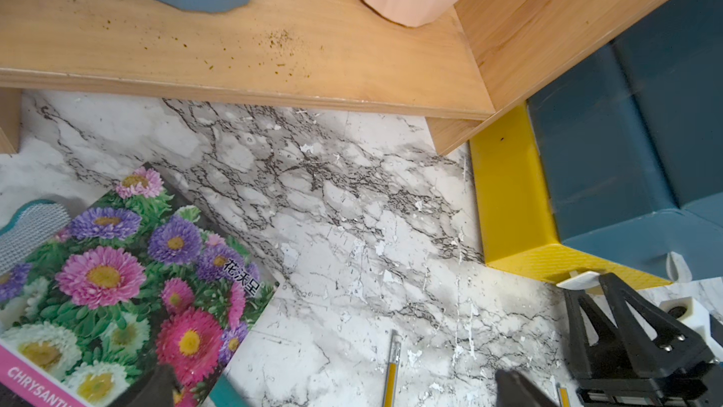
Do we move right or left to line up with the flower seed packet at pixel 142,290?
left

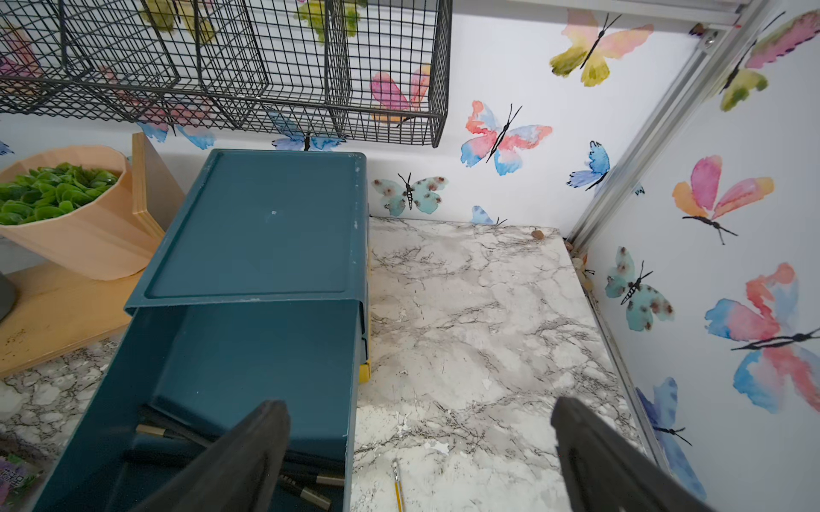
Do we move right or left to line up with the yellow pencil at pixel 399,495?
left

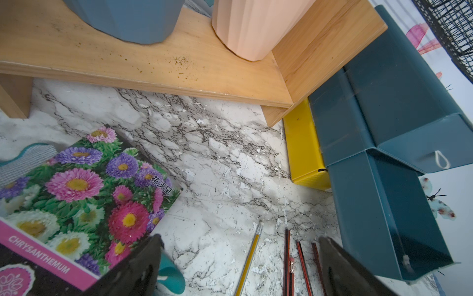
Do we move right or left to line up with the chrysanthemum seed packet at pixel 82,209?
left

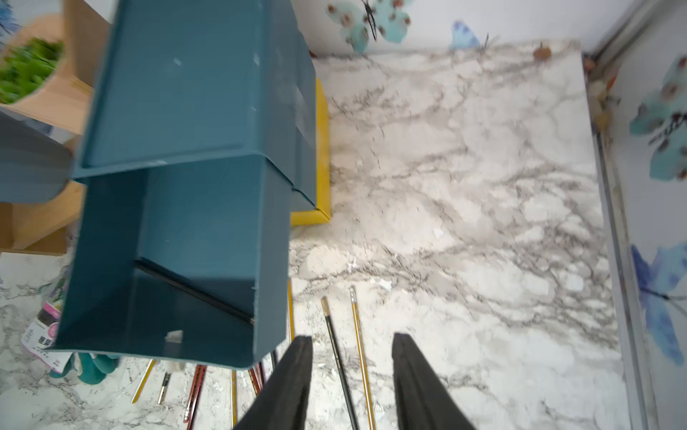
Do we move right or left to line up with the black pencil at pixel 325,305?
left

